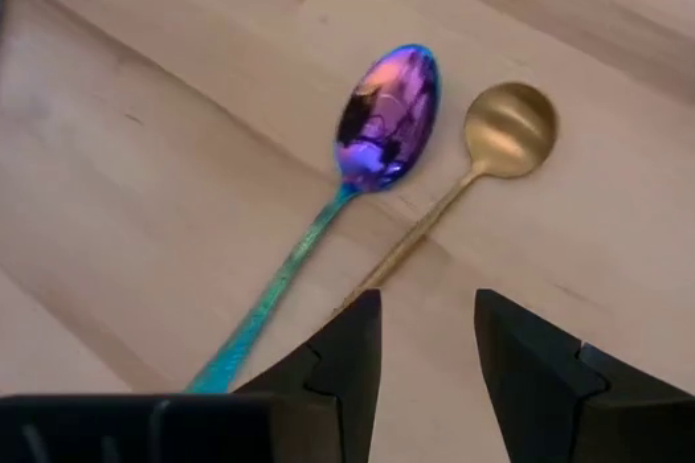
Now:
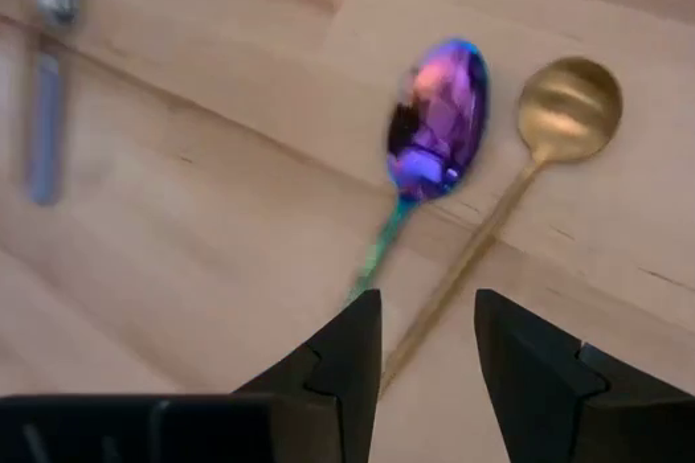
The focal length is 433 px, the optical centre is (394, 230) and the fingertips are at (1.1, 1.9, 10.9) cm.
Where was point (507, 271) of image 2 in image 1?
[433, 268]
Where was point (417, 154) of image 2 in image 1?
[365, 145]
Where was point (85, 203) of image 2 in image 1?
[10, 143]
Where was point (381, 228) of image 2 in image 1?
[320, 212]
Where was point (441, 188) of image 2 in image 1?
[382, 181]
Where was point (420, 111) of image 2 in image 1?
[373, 106]
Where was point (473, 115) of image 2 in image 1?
[421, 118]
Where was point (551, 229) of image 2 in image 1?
[478, 235]
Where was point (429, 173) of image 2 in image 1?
[373, 166]
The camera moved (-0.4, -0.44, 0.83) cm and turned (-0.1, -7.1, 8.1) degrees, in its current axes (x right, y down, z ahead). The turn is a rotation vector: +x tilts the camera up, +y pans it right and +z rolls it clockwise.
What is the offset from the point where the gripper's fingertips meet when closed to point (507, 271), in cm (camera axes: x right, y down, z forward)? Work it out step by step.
In image 1: (433, 268)
Lens distortion: small
Corrected for the turn = (433, 268) rotated by (0.1, 7.1, -8.1) degrees = (493, 258)
Disparity in x = 493 − 507 = -14 px
Pixels from centre = 493 − 394 = 99 px
Depth = (focal length × move right − pixels from centre × move ahead) ÷ disparity = (433 × (-0.4) − 99 × 0.83) ÷ (-14) = (-173.2 − 82.17) ÷ (-14) = -255.37 ÷ (-14) = 18.2 cm
Right of the camera = (x − centre x) × depth ÷ focal length = (507 − 394) × 18.2 ÷ 433 = 4.7 cm
Down from the camera = (y − centre y) × depth ÷ focal length = (271 − 230) × 18.2 ÷ 433 = 1.7 cm
From the fingertips = (right, down, depth) − fingertips = (4.7, 1.7, 18.2) − (1.1, 1.9, 10.9) = (3.6, -0.2, 7.3) cm
Between the fingers? no
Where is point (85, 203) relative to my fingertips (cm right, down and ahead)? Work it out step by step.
In image 1: (10, 143)
Lens distortion: small
Corrected for the turn = (10, 143) rotated by (0.1, 7.1, -8.1) degrees = (89, 197)
Disparity in y = 197 − 203 = -6 px, too small to triangulate
Depth ≈ 26.0 cm
Right of the camera ≈ -18.8 cm
Down from the camera ≈ -1.7 cm
From the fingertips = (right, down, depth) − fingertips = (-18.8, -1.7, 26.0) − (1.1, 1.9, 10.9) = (-19.9, -3.6, 15.1) cm
Between the fingers? no
